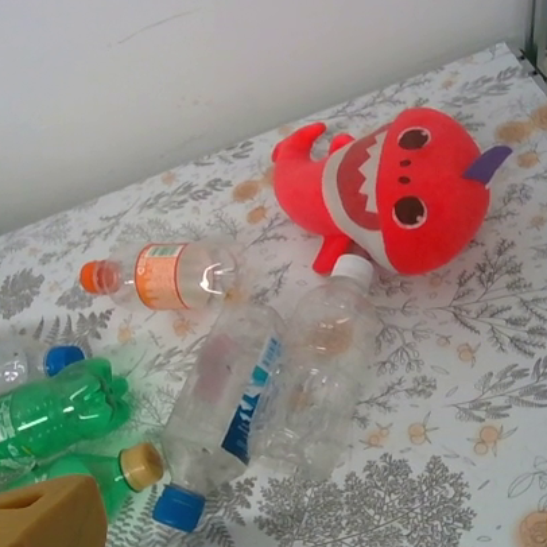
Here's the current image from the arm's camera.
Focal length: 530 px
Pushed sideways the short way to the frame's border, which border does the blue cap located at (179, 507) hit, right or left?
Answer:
left
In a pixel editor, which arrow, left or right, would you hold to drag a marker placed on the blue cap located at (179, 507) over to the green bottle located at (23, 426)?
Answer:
left
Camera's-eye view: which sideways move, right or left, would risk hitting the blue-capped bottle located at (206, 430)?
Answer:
left
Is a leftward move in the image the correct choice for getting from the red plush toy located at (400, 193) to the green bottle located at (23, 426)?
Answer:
yes
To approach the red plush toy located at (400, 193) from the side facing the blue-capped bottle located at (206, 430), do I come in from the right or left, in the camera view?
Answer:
left
